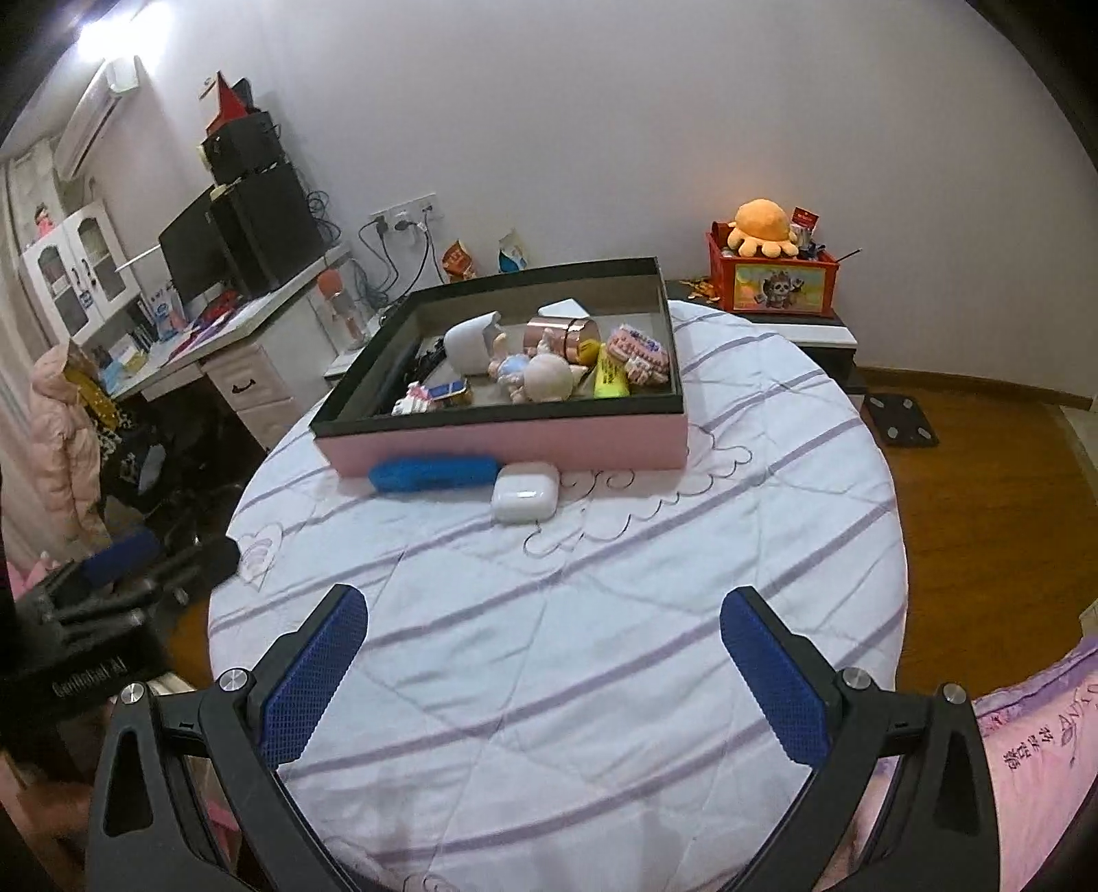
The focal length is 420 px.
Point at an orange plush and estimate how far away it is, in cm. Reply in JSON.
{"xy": [762, 226], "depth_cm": 79.9}
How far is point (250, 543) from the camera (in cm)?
30.7
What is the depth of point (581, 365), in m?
0.326
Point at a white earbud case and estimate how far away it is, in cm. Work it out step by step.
Position in the image: (524, 495)
Opposite edges: (492, 494), (558, 494)
Apparent size = 558 − 492 = 66 px
Actual size ≈ 4.2 cm
Depth = focal length × actual size / apparent size = 420 × 4.2 / 66 = 26.7 cm
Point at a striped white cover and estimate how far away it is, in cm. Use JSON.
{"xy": [549, 617], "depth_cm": 21.9}
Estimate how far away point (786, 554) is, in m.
0.207
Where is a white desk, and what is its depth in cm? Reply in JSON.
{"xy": [232, 357], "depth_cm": 91.8}
